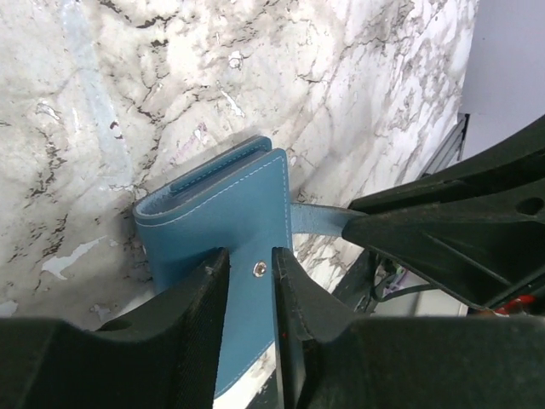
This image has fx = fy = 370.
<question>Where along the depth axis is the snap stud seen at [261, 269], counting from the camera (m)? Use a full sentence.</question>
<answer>The snap stud seen at [261, 269] appears at a camera distance of 0.171 m.</answer>
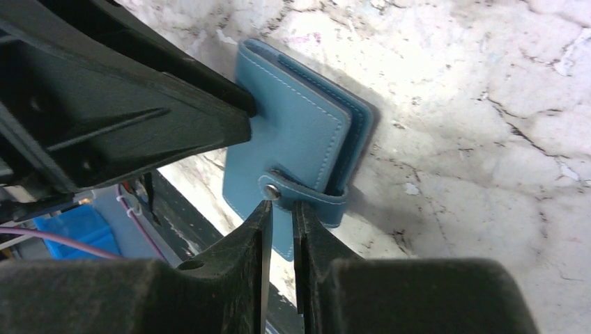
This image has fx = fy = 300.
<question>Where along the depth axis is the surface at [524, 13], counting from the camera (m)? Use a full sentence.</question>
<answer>The surface at [524, 13] appears at a camera distance of 0.082 m.</answer>
